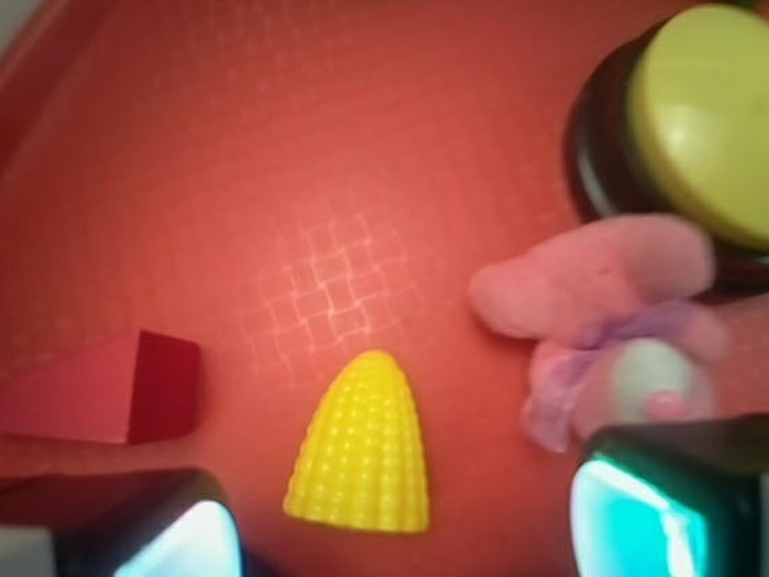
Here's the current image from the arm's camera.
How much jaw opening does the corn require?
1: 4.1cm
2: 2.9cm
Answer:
2
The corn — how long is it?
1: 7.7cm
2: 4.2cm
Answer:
2
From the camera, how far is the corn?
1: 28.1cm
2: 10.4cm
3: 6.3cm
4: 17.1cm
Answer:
2
